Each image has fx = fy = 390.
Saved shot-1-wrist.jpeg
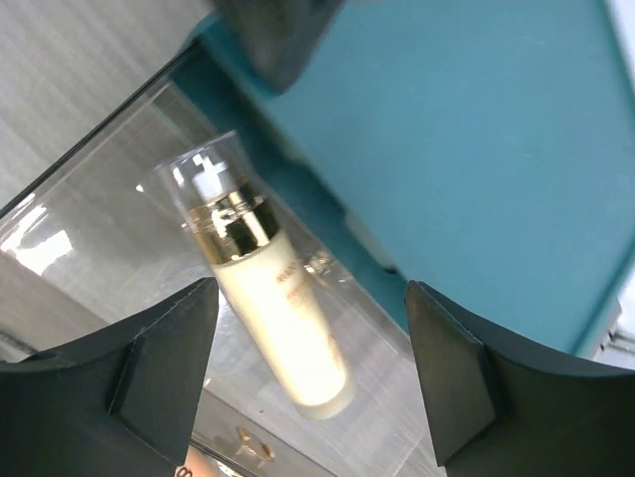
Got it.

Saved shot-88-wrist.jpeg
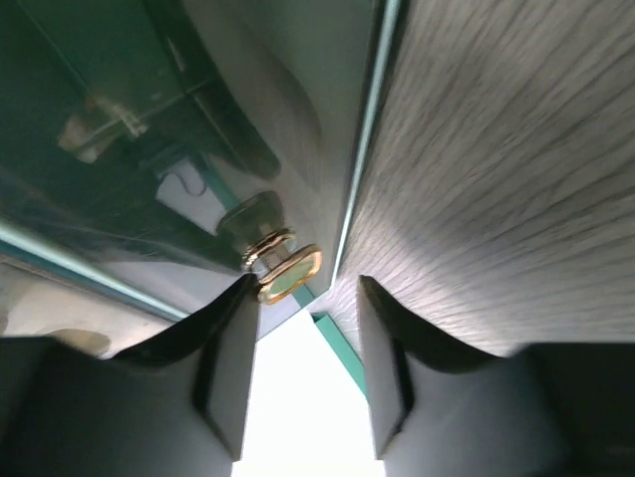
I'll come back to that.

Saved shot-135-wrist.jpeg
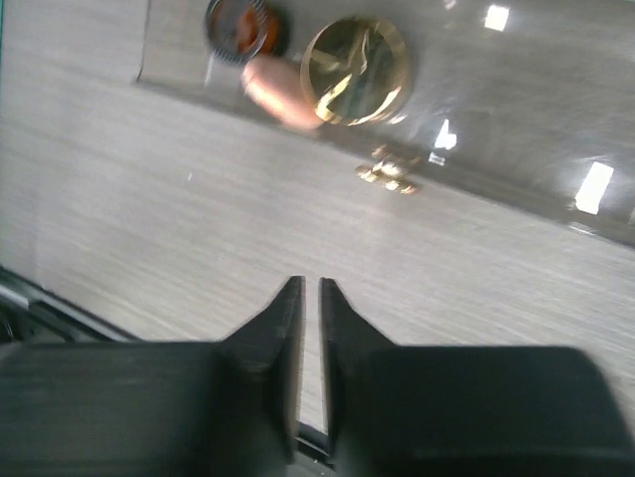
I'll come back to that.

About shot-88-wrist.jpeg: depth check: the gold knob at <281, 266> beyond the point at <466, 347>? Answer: Yes.
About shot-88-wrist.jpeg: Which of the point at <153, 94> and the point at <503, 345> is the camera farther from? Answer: point at <503, 345>
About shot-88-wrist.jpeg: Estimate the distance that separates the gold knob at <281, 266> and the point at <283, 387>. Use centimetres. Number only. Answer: 63.6
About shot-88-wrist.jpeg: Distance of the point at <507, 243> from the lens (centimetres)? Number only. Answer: 9.7
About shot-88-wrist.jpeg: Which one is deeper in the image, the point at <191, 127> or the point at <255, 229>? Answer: point at <255, 229>
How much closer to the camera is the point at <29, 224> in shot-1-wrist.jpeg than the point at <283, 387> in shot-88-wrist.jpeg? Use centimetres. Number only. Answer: 46.7
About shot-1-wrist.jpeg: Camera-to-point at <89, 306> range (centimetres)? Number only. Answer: 27.4
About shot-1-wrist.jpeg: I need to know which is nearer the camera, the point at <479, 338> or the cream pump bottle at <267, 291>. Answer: point at <479, 338>
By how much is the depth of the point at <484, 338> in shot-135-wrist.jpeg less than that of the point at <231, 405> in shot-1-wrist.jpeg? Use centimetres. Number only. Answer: 6.3
